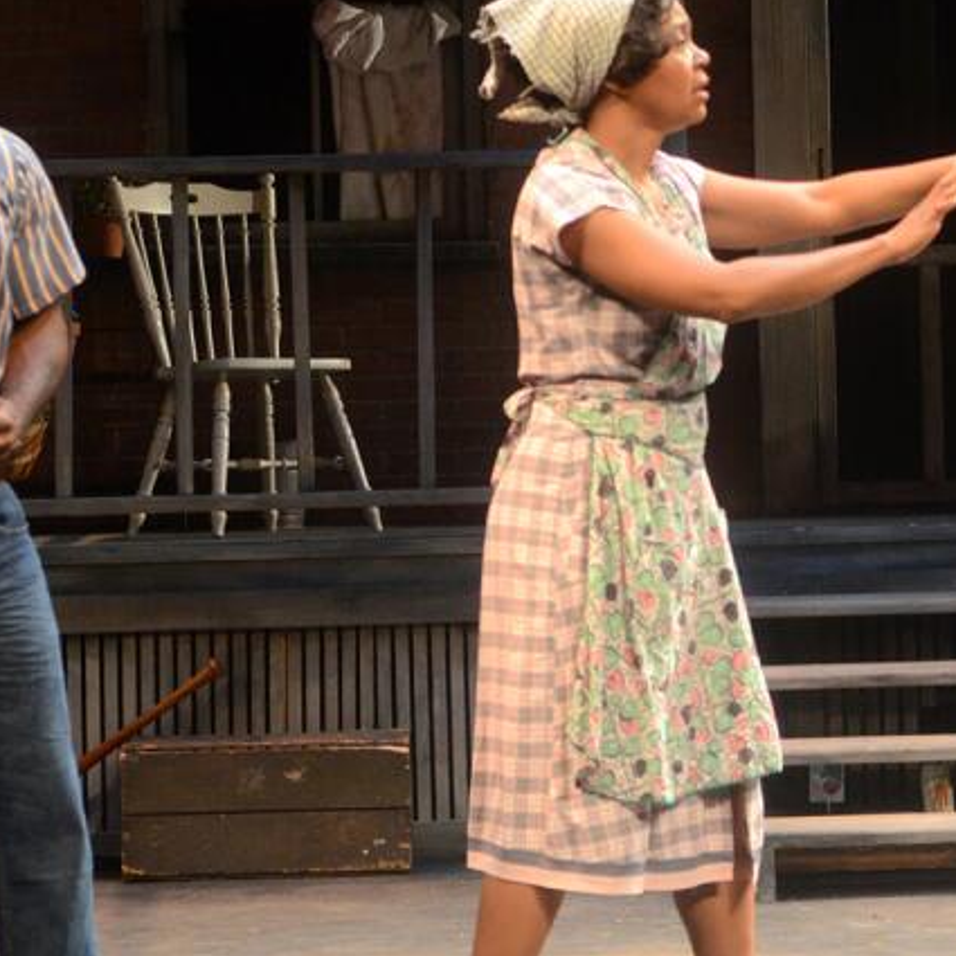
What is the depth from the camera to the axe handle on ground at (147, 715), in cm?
852.3
